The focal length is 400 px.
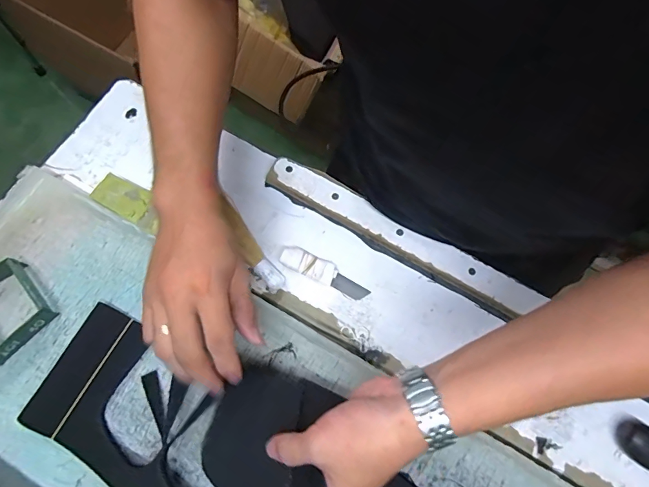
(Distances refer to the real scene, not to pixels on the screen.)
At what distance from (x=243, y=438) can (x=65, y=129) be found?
2199 millimetres

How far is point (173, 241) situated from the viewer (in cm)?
33.2

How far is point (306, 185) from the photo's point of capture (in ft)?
1.557

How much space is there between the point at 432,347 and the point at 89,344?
1.148 feet

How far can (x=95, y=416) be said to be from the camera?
37.1cm

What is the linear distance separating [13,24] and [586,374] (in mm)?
1960

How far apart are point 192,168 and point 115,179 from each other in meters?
0.159

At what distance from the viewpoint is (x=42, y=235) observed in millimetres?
429

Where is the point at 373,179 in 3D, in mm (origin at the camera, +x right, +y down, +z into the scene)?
(49, -64, 404)

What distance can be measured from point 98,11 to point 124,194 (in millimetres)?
1685

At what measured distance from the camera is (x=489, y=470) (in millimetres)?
379

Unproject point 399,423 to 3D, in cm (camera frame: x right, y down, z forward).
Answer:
(5.1, 12.2, 27.3)

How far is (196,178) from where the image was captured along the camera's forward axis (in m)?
0.352

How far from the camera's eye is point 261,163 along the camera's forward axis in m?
0.500

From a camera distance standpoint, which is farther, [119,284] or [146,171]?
[146,171]

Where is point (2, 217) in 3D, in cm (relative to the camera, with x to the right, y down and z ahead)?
(-35.2, -2.8, 43.4)

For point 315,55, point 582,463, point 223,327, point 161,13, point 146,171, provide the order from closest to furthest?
point 223,327
point 161,13
point 582,463
point 146,171
point 315,55

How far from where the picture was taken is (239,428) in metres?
0.347

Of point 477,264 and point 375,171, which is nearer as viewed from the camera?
point 375,171

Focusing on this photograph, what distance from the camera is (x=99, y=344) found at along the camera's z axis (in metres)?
0.385

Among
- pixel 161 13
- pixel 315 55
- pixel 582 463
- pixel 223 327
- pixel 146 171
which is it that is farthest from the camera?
pixel 315 55

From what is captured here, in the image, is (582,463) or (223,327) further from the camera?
(582,463)

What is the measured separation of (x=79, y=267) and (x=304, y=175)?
264mm
